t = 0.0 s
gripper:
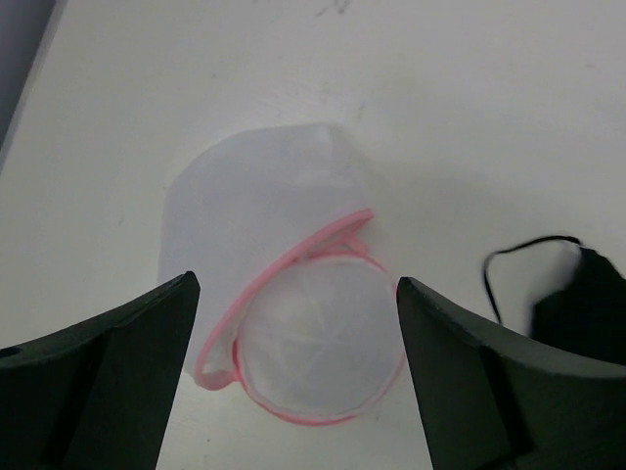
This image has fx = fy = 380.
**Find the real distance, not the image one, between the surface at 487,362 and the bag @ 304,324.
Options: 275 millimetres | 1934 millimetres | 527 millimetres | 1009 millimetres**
275 millimetres

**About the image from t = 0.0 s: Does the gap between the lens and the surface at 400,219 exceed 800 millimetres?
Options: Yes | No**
No

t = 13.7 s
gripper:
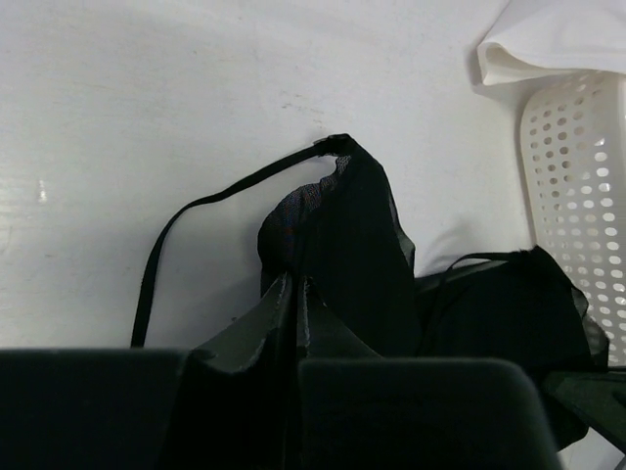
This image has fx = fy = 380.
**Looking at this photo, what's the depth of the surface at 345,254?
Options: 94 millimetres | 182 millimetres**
182 millimetres

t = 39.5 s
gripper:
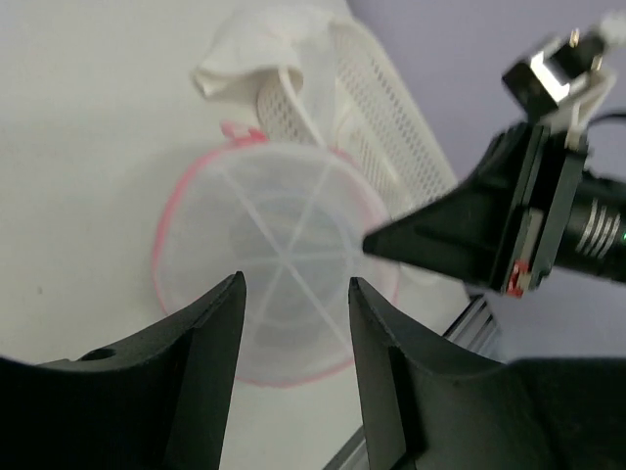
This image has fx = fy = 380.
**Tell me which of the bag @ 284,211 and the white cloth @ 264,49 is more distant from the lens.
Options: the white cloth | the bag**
the white cloth

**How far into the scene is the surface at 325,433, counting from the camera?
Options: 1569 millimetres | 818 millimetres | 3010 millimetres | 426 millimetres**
426 millimetres

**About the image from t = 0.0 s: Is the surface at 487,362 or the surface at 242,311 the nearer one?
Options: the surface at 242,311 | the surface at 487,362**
the surface at 487,362

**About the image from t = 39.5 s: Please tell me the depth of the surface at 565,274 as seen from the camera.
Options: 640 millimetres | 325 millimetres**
640 millimetres

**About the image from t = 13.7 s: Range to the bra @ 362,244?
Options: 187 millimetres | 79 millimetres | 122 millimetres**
187 millimetres

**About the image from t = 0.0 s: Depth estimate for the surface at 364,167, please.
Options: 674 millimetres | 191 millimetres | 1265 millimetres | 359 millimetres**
359 millimetres

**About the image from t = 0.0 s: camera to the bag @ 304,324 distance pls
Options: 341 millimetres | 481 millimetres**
341 millimetres

